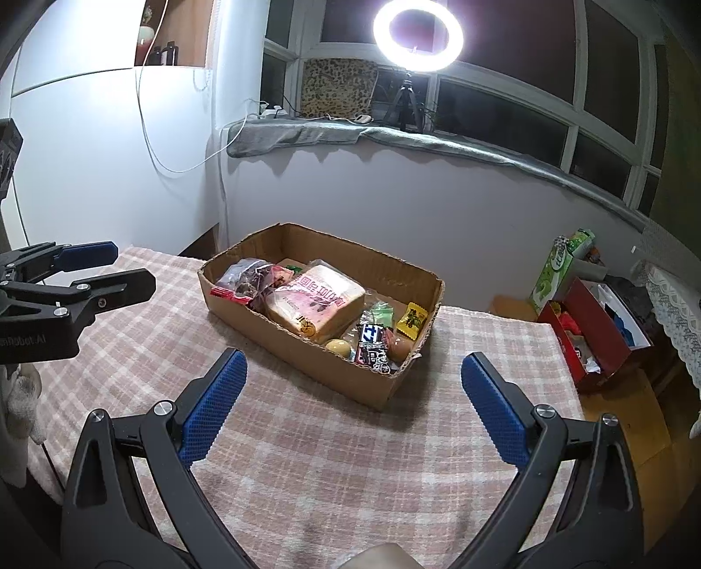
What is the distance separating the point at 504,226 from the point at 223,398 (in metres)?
0.807

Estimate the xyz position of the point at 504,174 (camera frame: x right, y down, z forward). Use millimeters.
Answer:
(417, -278, 613)

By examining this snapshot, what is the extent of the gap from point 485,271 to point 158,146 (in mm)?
980

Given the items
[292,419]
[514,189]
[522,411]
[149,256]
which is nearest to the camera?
[522,411]

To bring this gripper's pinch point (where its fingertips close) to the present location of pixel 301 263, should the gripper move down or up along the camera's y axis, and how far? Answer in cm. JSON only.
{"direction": "up", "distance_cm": 5.7}

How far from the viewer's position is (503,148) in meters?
1.169

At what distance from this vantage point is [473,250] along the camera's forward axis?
75.0 centimetres

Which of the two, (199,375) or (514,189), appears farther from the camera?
(514,189)

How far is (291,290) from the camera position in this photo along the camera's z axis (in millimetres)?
304

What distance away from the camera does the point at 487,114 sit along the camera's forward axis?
1.101 meters

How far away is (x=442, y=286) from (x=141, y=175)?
644 millimetres

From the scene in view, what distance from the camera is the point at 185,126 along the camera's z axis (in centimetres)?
53.7

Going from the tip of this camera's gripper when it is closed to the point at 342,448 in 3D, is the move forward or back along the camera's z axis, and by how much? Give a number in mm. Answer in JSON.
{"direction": "forward", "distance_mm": 69}

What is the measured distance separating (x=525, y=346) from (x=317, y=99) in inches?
52.68

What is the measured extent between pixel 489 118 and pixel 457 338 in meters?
1.346

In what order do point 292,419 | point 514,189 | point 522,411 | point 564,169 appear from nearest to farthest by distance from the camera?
point 522,411
point 292,419
point 514,189
point 564,169

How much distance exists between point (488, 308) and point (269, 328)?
32.47 inches

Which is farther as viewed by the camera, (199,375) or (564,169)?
(564,169)

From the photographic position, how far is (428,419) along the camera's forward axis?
226 millimetres

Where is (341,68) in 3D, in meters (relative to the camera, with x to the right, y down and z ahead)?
(-0.047, -1.029, 1.038)

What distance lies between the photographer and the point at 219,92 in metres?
0.602

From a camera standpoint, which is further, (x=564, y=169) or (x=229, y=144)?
(x=564, y=169)

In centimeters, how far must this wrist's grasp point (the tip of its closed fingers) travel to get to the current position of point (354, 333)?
17.4

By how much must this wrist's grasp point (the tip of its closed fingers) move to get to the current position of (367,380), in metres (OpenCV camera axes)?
(0.012, 0.047, 0.079)

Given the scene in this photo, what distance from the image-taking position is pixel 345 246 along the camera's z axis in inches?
14.43

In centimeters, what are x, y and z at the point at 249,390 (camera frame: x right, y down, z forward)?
(-10.0, 11.1, 23.6)

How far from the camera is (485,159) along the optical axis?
603 millimetres
